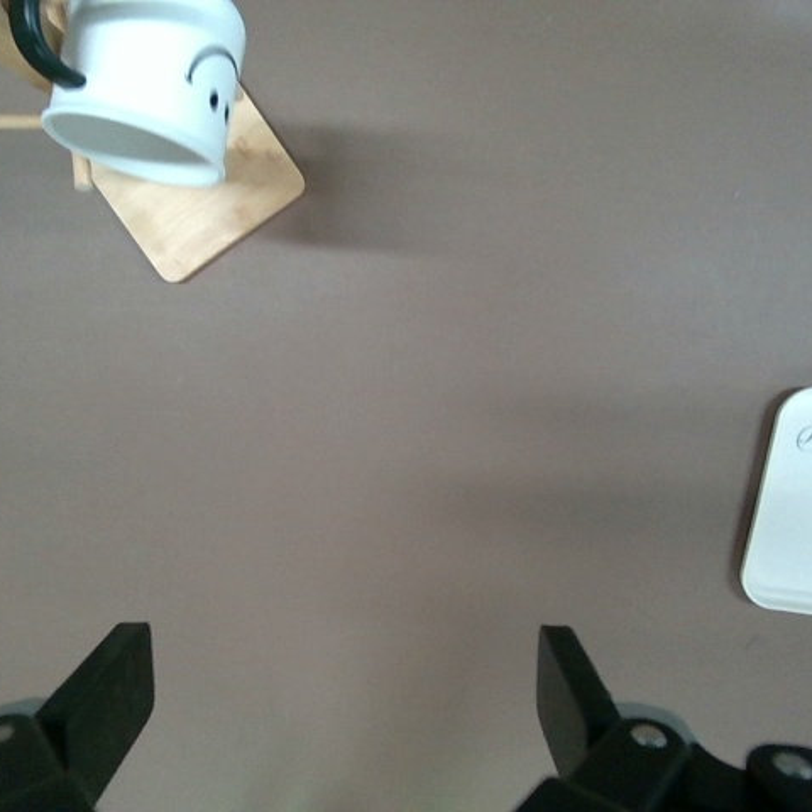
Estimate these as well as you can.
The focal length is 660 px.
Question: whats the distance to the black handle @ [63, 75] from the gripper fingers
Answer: 0.295 m

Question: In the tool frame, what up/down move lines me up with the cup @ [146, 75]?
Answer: Up: 0.212 m

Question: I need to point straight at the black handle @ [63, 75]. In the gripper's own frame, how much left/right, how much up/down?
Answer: Left: 0.141 m, up: 0.207 m

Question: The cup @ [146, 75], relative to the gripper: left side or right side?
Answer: Left

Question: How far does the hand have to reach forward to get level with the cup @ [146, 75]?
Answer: 0.169 m

